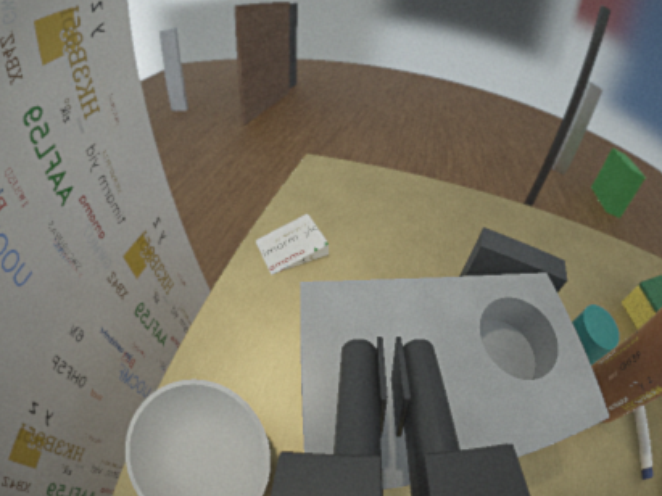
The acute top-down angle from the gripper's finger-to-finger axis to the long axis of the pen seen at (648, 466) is 82 deg.
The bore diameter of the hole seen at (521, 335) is 4.8 centimeters.
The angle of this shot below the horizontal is 46 deg.
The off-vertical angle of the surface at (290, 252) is 77 deg.
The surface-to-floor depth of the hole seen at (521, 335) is 2.4 centimeters.
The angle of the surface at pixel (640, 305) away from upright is 1 deg.
